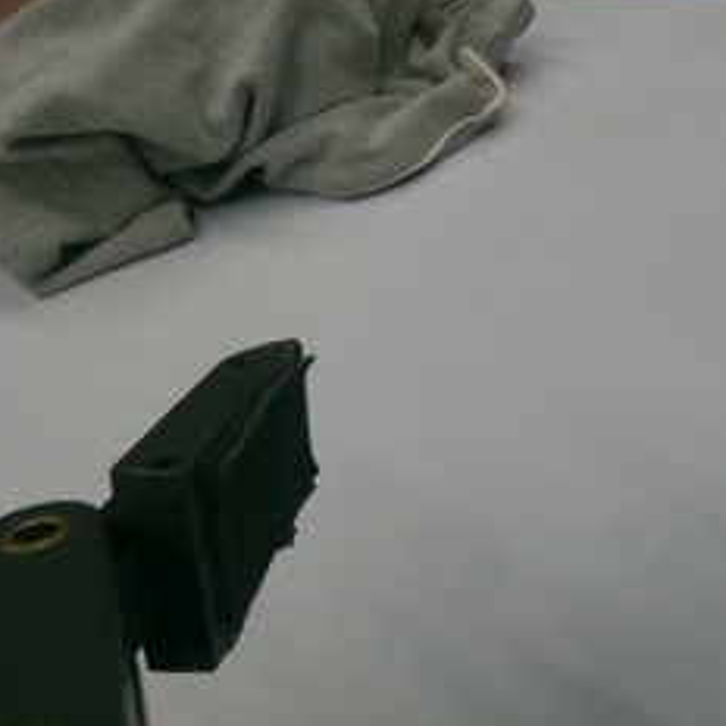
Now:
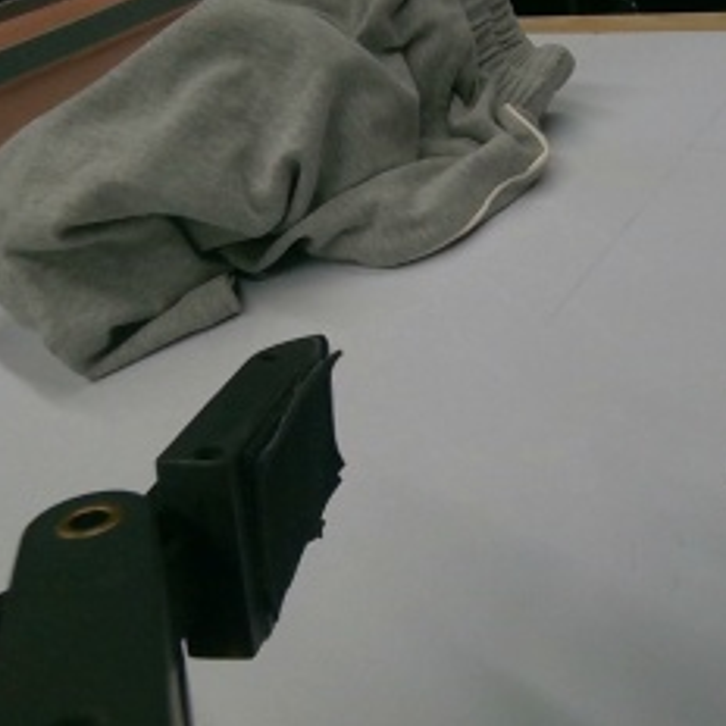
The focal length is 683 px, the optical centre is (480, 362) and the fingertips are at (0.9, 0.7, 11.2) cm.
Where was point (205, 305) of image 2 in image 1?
[157, 229]
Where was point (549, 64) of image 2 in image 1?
[509, 10]
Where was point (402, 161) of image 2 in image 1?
[358, 95]
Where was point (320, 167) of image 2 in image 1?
[276, 94]
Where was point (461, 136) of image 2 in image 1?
[419, 76]
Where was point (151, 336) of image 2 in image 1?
[102, 256]
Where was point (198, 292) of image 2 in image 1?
[151, 216]
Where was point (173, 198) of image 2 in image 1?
[126, 116]
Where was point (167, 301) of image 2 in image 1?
[119, 223]
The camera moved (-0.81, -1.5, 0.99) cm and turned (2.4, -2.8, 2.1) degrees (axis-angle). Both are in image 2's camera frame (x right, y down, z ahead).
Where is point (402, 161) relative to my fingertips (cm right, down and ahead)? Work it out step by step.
In image 1: (358, 95)
Lens distortion: small
With the camera's turn undone = (358, 95) rotated by (-2.4, 2.8, -2.1) degrees = (385, 133)
Disparity in y = 133 - 161 = -28 px
Pixels from centre = 133 - 362 = -229 px
Depth = (focal length * move down - pixels from centre * move ahead) / disparity = (683 * (-1.5) - (-229) * 0.99) / (-28) = (-1024.5 - (-226.71)) / (-28) = -797.79 / (-28) = 28.5 cm
Right of the camera = (x - centre x) * depth / focal length = (402 - 480) * 28.5 / 683 = -3.3 cm
Down from the camera = (y - centre y) * depth / focal length = (161 - 362) * 28.5 / 683 = -8.4 cm
Offset = (right, down, depth) - fingertips = (-3.3, -8.4, 28.5) - (0.9, 0.7, 11.2) = (-4.2, -9.1, 17.3) cm
Would closing now pinch that exact spot? no
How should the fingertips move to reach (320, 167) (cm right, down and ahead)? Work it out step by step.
In image 1: (276, 94)
Lens distortion: small
With the camera's turn undone = (276, 94) rotated by (-2.4, 2.8, -2.1) degrees = (306, 137)
Disparity in y = 137 - 167 = -30 px
Pixels from centre = 137 - 362 = -225 px
Depth = (focal length * move down - pixels from centre * move ahead) / disparity = (683 * (-1.5) - (-225) * 0.99) / (-30) = (-1024.5 - (-222.75)) / (-30) = -801.75 / (-30) = 26.7 cm
Right of the camera = (x - centre x) * depth / focal length = (320 - 480) * 26.7 / 683 = -6.3 cm
Down from the camera = (y - centre y) * depth / focal length = (167 - 362) * 26.7 / 683 = -7.6 cm
Offset = (right, down, depth) - fingertips = (-6.3, -7.6, 26.7) - (0.9, 0.7, 11.2) = (-7.2, -8.3, 15.5) cm
Would closing now pinch that exact spot? no
